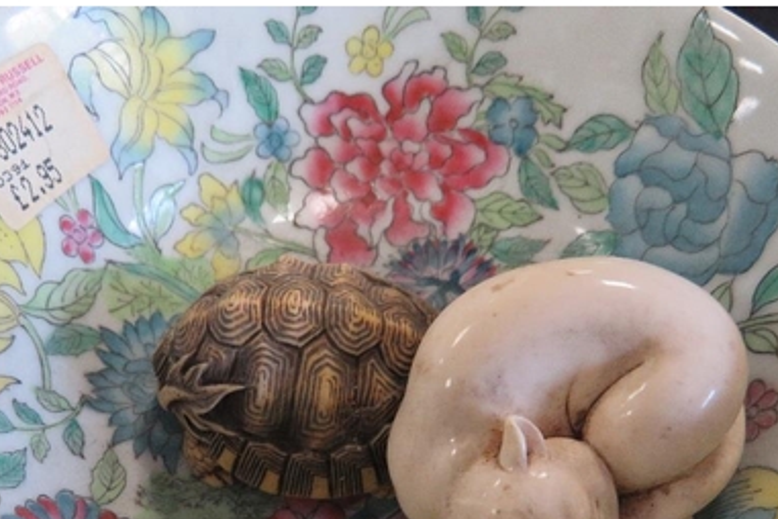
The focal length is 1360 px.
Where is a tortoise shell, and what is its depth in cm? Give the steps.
Pixel: (293, 376)
Edges: (180, 419), (433, 315)
Apparent size = sqrt((433 - 180)**2 + (419 - 315)**2) = 274 px
Physical size ~ 4.8 cm
Depth = focal length * physical size / apparent size = 1360 * 4.8 / 274 = 23.8 cm
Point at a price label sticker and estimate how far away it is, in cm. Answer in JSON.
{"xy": [21, 133], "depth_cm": 25.8}
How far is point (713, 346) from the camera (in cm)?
20.8
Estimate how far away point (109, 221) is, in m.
0.271
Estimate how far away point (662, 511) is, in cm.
21.7
